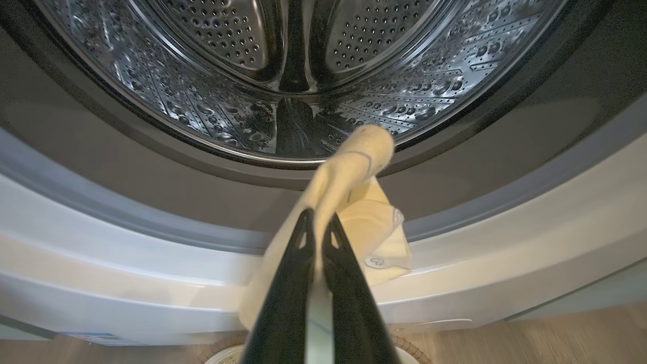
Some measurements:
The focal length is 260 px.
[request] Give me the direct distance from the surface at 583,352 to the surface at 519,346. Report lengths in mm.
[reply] That's roughly 148 mm.
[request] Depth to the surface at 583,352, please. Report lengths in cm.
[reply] Approximately 47.2 cm.
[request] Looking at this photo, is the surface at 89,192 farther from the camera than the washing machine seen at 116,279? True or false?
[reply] false
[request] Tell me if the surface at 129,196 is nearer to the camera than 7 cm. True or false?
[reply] false
